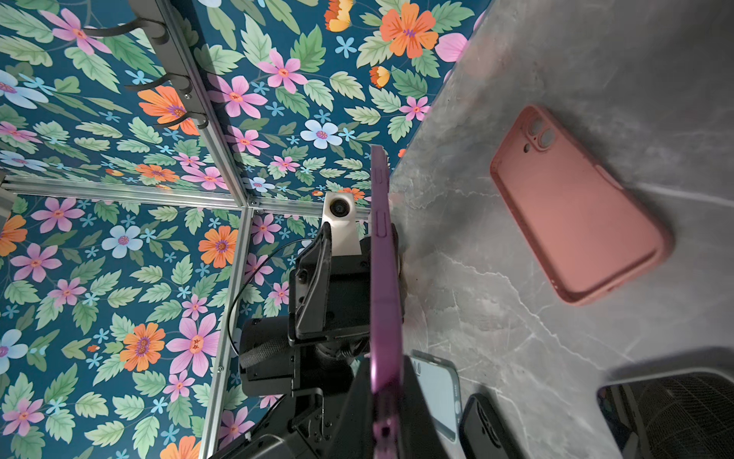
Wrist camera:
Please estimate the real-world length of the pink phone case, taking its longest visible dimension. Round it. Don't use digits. Six inches
